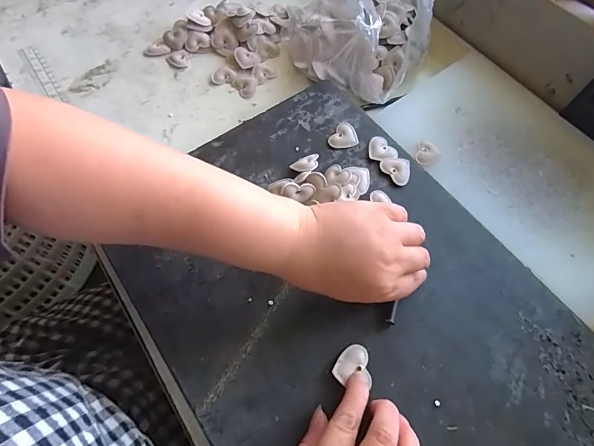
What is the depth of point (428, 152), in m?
0.418
